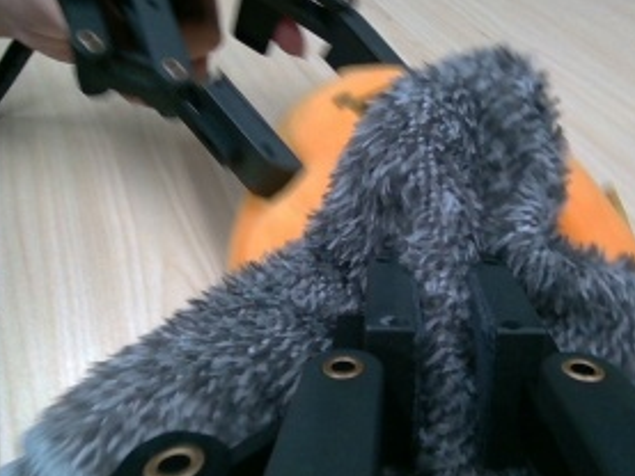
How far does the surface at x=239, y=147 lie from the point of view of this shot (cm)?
I'd say 15 centimeters.
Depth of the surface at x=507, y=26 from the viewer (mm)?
Its depth is about 398 millimeters.
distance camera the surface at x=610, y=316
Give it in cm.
The surface at x=610, y=316 sits about 8 centimeters away.
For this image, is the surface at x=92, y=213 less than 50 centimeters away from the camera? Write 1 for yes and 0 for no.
1
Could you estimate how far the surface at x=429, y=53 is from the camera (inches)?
14 inches.
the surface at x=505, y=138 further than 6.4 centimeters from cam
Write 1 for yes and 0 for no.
1
